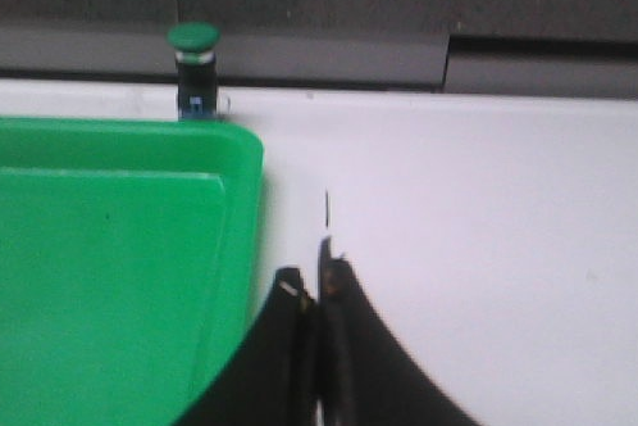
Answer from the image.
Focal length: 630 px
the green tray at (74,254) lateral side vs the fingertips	Left
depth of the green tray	0.36 metres
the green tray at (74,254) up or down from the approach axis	Down
